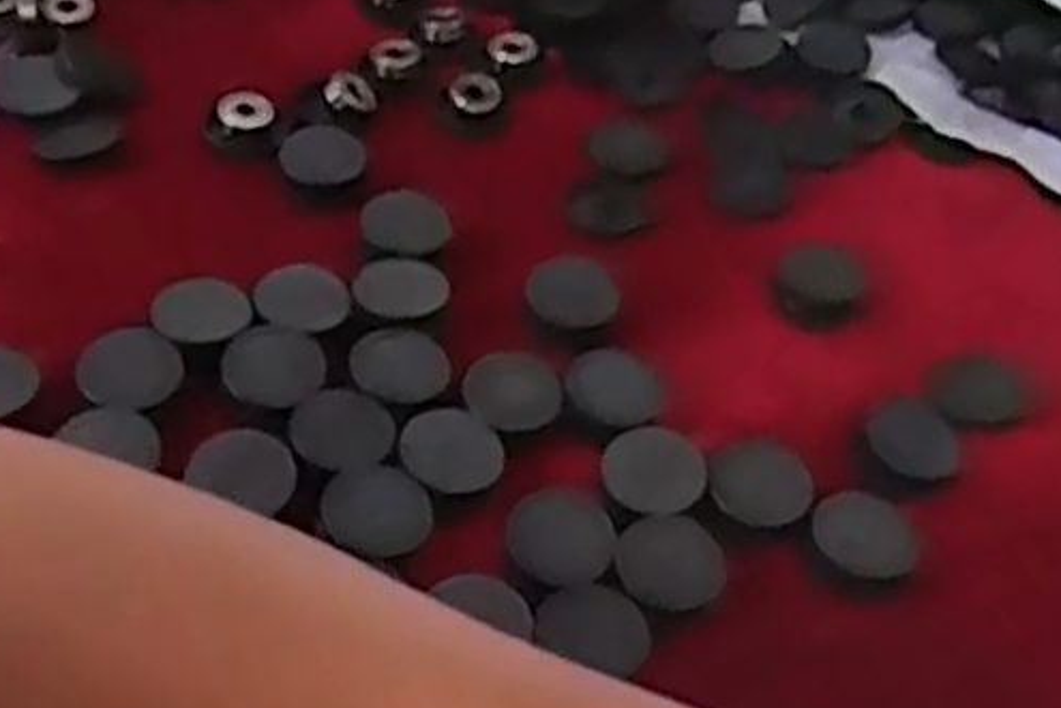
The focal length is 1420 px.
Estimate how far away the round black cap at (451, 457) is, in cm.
45.5
